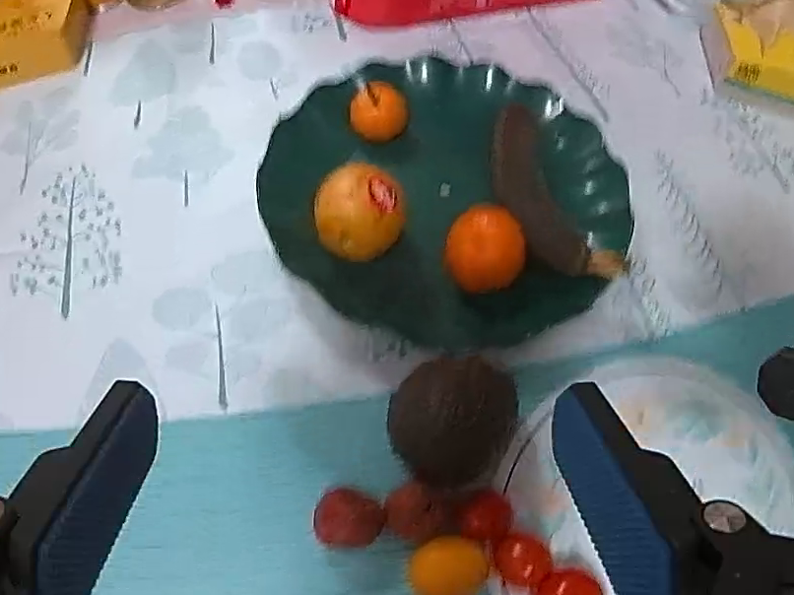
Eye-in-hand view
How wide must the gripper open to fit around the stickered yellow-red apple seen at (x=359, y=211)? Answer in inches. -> 2.0 inches
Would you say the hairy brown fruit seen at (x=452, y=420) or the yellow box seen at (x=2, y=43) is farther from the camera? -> the yellow box
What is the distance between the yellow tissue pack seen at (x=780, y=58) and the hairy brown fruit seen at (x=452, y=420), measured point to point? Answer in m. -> 0.444 meters
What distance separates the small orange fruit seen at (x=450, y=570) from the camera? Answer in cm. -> 23.6 centimeters
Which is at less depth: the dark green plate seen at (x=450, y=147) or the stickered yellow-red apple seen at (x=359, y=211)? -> the stickered yellow-red apple
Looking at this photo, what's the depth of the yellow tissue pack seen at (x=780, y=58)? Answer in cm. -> 42.0 centimeters
